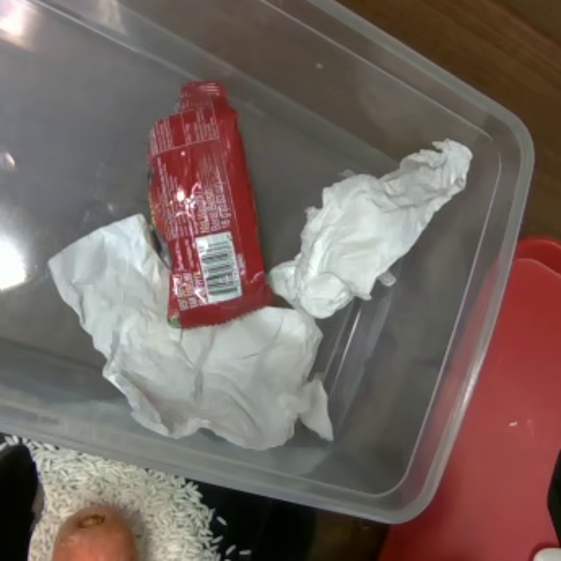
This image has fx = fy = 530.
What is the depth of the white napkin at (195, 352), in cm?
26.3
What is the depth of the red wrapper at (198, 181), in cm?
26.8
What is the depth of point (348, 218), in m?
0.28
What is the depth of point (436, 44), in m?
0.35
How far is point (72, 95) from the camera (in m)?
0.26
